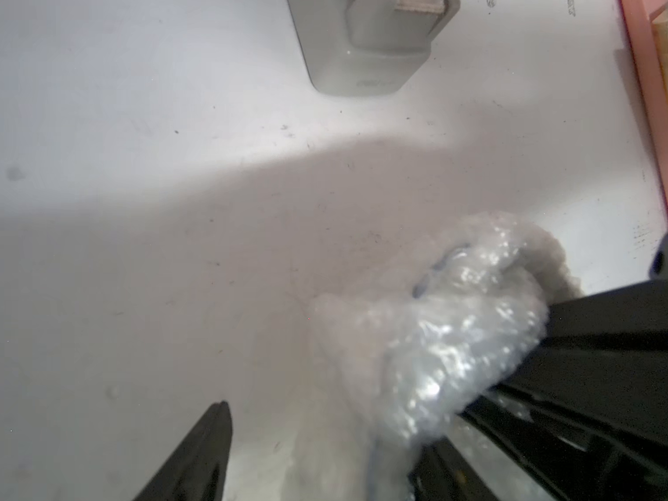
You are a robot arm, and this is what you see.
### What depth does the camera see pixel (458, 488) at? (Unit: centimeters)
6.4 centimeters.

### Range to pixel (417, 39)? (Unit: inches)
4.6 inches.

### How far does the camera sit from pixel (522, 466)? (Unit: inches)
4.1 inches.

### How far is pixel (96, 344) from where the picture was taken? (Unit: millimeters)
87 millimeters.

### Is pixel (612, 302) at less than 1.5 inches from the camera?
Nope.

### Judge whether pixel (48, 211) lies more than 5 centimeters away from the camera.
Yep.

